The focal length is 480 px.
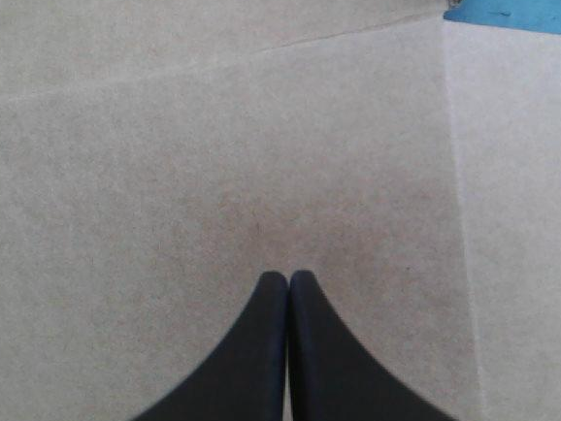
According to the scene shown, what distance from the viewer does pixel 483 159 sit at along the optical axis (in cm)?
16.2

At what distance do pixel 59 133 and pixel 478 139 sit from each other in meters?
0.158

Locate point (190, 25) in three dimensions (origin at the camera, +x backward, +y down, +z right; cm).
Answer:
(-17.3, -6.8, -3.3)

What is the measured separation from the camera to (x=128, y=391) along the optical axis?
207 millimetres

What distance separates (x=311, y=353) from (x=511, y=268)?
11.2cm

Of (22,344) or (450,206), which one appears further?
(22,344)

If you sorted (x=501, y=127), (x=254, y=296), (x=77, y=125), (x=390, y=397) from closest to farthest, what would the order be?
1. (x=390, y=397)
2. (x=254, y=296)
3. (x=501, y=127)
4. (x=77, y=125)

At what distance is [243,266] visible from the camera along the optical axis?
186 mm

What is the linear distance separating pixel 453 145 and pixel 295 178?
5.6cm

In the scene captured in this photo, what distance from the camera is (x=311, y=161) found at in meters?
0.173

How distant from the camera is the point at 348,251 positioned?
0.584ft

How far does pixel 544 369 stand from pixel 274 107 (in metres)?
0.132

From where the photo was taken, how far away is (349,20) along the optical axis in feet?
0.529

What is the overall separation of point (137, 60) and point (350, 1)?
0.082 meters

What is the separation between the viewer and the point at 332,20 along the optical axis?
0.162 metres

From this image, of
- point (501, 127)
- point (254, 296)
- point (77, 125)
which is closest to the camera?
point (254, 296)

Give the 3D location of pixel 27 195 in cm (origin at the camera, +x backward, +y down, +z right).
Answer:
(-19.8, -0.6, -10.4)

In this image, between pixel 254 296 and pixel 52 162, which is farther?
pixel 52 162

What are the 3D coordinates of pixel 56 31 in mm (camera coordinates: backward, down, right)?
(-184, -70, -87)

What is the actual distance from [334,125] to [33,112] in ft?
0.394

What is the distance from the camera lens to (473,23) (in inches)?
6.22

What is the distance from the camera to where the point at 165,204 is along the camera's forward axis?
187 mm

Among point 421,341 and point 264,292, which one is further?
point 421,341
